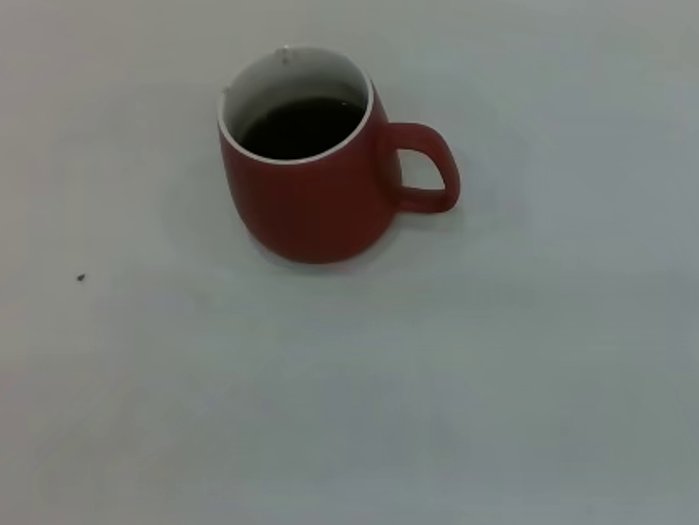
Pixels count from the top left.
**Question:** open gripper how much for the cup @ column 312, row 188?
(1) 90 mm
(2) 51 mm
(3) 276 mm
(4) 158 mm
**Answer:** 1

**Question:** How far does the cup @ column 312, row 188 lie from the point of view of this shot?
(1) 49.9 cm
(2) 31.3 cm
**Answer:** 1

